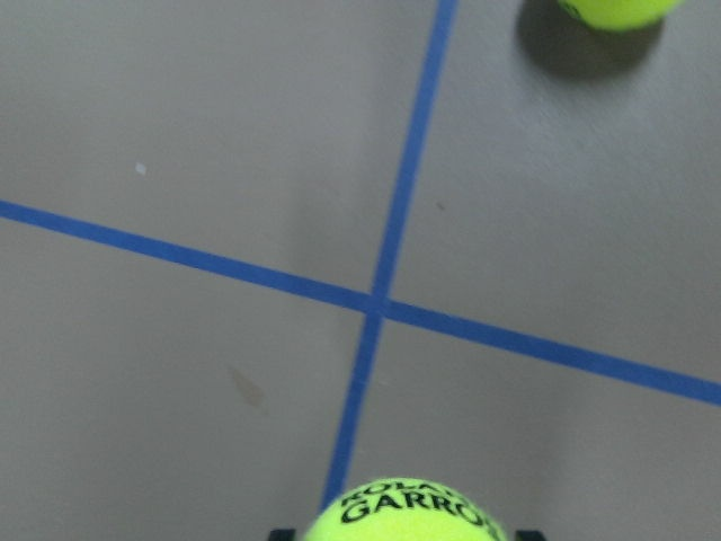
Does pixel x=46, y=310 lie farther from the camera than pixel x=536, y=176? Reply YES or NO. Answer: YES
Give an estimate of the distance between pixel x=46, y=310 and pixel x=637, y=290. Measure in inches. A rough figure will do. Answer: Going straight from pixel x=46, y=310 to pixel x=637, y=290 covers 12 inches.
What's the distance to pixel x=261, y=147 from the camera position (inches)? A rough figure will do. Answer: Pixel x=261, y=147 is at a depth of 11 inches.
Depth to pixel x=637, y=290, please. Measure in inches. A rough figure will do. Answer: Seen from the camera, pixel x=637, y=290 lies at a depth of 10 inches.
How far apart, point to point, are pixel x=587, y=357 and pixel x=536, y=176 (inches)? A rough figure will do. Answer: Pixel x=587, y=357 and pixel x=536, y=176 are 4 inches apart.
Let me check the distance from pixel x=261, y=147 to pixel x=582, y=167. Measure in inches. A rough figure will do. Answer: The distance from pixel x=261, y=147 to pixel x=582, y=167 is 6 inches.
Tell me the distance between the camera and pixel x=587, y=357. Measure in inches. A rough figure will do. Answer: Relative to the camera, pixel x=587, y=357 sits at a depth of 10 inches.
